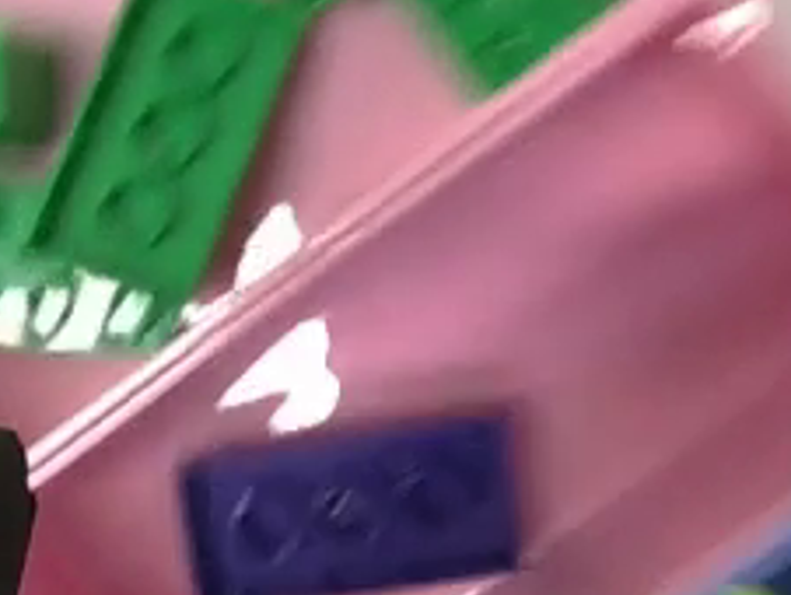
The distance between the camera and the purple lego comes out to 10 in.
